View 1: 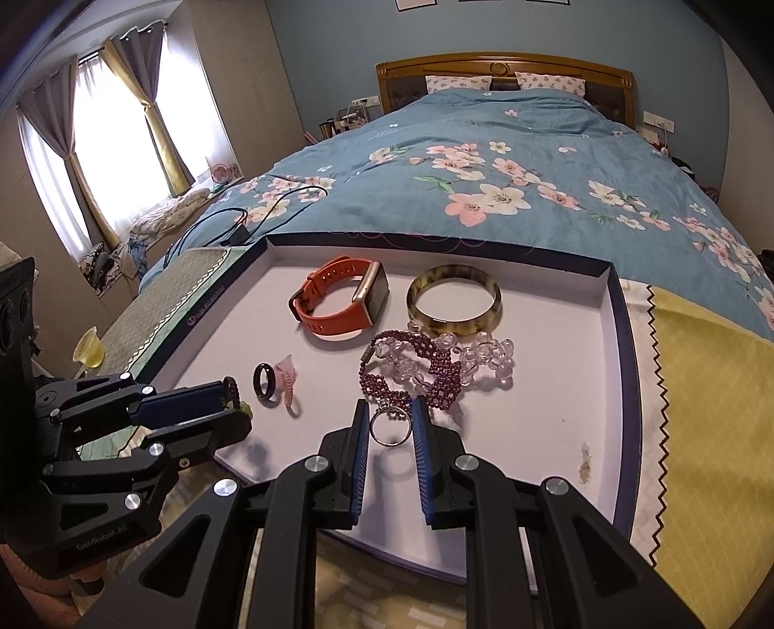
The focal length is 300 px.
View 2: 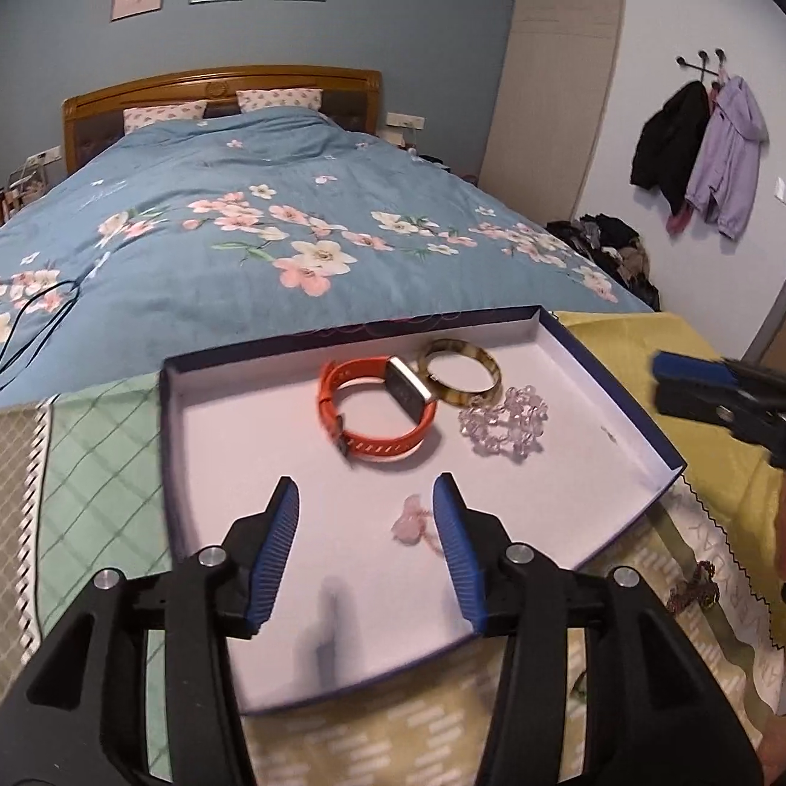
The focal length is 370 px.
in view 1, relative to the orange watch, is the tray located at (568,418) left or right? right
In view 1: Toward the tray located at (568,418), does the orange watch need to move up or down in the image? down
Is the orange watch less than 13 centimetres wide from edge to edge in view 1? Yes
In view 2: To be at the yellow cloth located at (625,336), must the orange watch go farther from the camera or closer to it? farther
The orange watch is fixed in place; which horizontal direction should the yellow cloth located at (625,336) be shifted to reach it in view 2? left
